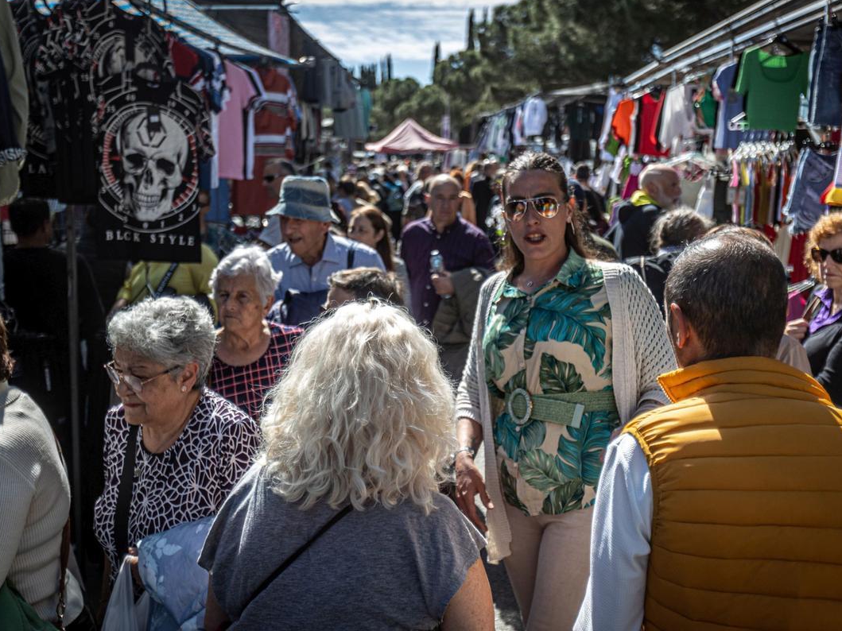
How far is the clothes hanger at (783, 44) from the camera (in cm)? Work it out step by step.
Opposite edges: (761, 46), (804, 51)
True size ≈ 32.4 cm
Apparent size = sqrt((804 - 761)^2 + (51 - 46)^2) = 43 px
Focal length ≈ 860 px
Depth = focal length * true size / apparent size = 860 * 32.4 / 43 = 648.0 cm
